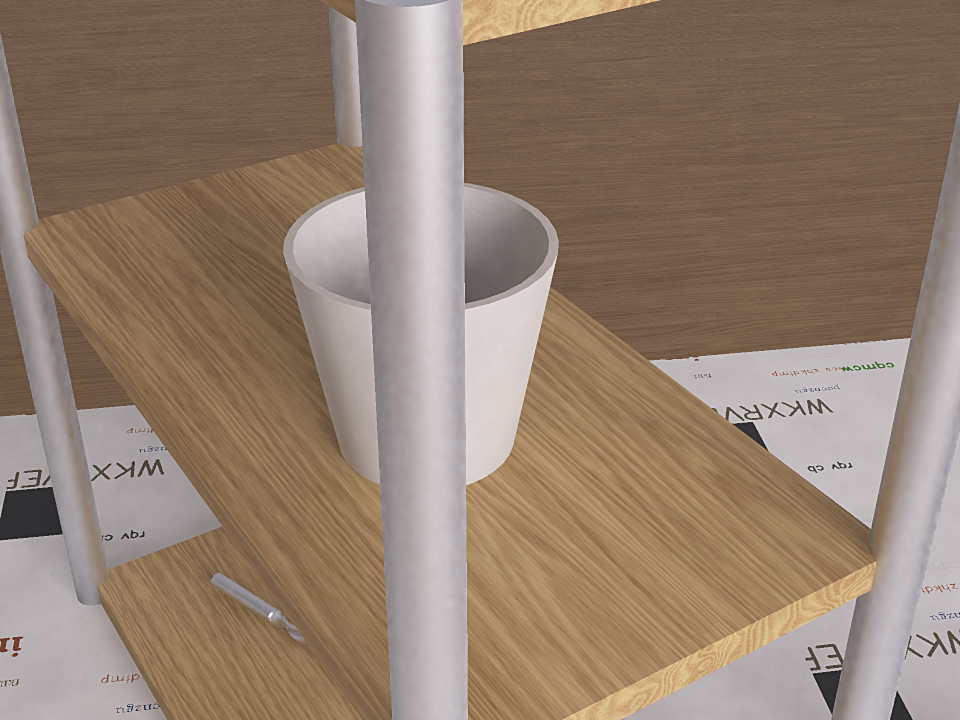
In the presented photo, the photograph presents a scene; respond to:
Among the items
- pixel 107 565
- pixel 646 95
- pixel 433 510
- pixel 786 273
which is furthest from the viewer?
pixel 646 95

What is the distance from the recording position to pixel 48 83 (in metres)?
3.280

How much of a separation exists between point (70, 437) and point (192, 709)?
0.142 meters

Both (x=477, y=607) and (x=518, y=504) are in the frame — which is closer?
(x=477, y=607)

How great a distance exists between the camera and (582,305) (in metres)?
2.434

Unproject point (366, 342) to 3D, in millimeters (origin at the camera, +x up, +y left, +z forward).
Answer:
(5, 34, 407)

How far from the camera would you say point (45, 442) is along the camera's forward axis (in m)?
0.659

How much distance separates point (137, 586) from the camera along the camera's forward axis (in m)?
0.711

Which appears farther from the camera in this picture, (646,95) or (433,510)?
(646,95)

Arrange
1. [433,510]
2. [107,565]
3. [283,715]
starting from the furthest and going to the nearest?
[107,565] > [283,715] > [433,510]

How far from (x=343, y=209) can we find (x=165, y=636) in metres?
0.313

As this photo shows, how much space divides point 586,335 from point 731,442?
8.2cm

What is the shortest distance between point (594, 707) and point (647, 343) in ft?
6.486

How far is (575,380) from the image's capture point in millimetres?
502

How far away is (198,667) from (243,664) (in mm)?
22

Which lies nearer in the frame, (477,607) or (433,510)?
(433,510)

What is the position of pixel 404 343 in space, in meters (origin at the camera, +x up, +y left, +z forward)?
(0.003, 0.015, 0.264)

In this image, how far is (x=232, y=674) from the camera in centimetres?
66.0

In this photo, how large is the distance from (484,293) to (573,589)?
114 mm

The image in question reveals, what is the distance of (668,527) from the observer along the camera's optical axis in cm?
43.4

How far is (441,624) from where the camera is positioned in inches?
12.08

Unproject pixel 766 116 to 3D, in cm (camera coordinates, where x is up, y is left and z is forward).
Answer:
(55.5, -65.3, 311.9)

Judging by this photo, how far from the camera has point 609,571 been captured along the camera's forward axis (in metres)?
0.417
